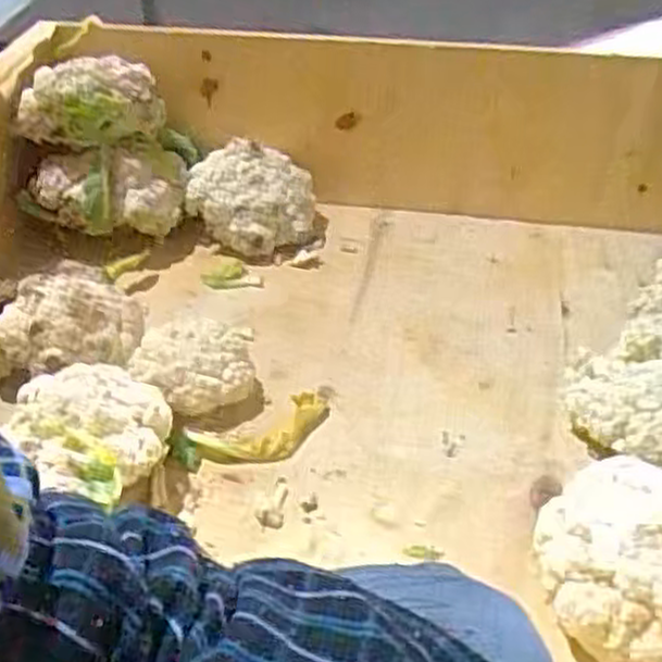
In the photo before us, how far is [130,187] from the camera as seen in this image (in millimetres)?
1119

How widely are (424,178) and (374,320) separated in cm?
28.7

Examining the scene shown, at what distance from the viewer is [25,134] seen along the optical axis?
43.34 inches

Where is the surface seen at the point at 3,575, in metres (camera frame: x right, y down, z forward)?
(-0.095, 0.071, 0.243)

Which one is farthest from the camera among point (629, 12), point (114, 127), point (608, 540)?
point (629, 12)

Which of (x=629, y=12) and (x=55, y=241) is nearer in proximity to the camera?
(x=55, y=241)

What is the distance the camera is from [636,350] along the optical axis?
964 millimetres

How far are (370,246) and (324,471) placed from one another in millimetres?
443

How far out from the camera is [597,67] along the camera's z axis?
1.152 metres

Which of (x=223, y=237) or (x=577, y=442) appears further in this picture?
(x=223, y=237)

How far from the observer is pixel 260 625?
0.927 feet

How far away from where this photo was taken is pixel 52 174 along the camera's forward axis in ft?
3.684

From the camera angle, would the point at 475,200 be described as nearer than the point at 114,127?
No

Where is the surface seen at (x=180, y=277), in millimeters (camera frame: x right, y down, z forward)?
(-207, -74, 1158)

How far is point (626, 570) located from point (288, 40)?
783 mm

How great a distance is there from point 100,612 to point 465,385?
80.8cm

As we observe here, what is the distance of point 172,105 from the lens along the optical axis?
1242mm

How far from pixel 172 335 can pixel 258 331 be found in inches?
6.25

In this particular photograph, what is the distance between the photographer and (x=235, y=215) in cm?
117.5

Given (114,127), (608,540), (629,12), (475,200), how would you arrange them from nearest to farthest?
(608,540), (114,127), (475,200), (629,12)

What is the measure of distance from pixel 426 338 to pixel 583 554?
0.407 m

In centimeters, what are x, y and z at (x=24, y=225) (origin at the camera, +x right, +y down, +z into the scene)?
(-43.0, -14.8, 116.3)

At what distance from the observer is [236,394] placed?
38.15 inches
